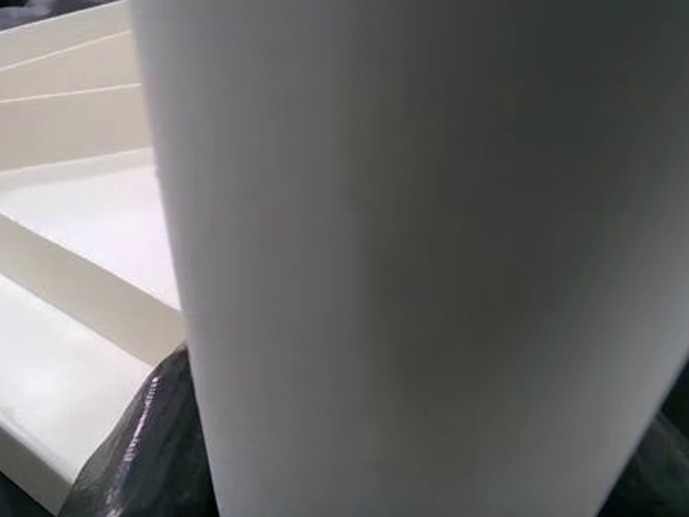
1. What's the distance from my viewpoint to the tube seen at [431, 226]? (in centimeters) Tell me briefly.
The depth is 4.9 cm.
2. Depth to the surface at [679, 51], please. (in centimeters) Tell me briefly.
Approximately 4.4 cm.
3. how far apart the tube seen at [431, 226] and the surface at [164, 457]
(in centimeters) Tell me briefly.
Just about 3.5 cm.
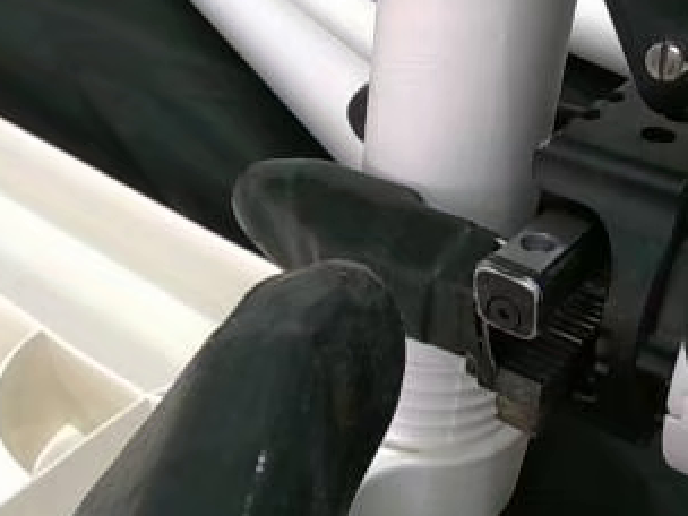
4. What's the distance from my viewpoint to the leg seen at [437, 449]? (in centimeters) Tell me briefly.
The depth is 19.3 cm.
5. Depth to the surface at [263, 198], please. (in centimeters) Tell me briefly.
Approximately 18.3 cm.
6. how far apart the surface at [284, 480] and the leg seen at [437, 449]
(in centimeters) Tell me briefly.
Just about 13.3 cm.
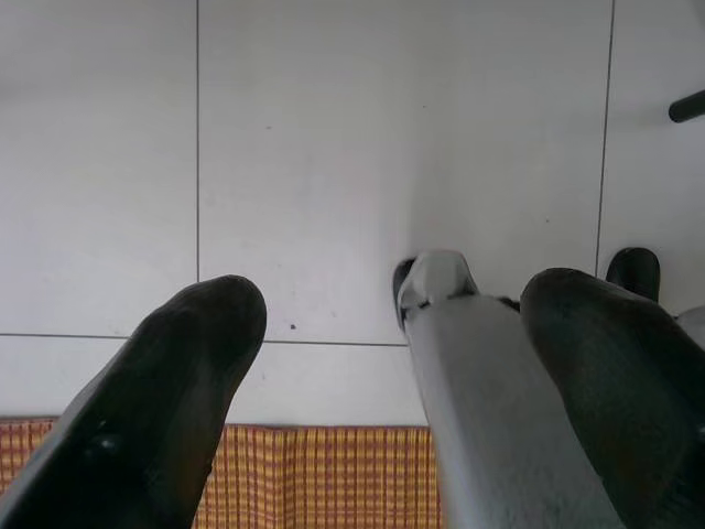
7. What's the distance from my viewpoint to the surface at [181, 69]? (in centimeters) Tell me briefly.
The depth is 60.7 cm.
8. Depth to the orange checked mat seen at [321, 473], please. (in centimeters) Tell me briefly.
Approximately 65.9 cm.
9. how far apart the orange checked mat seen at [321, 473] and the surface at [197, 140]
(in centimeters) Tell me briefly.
Just about 50.9 cm.
